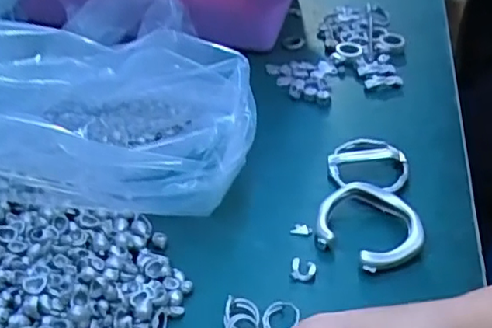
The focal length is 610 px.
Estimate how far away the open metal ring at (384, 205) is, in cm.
40.4
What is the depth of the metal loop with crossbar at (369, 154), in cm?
45.3
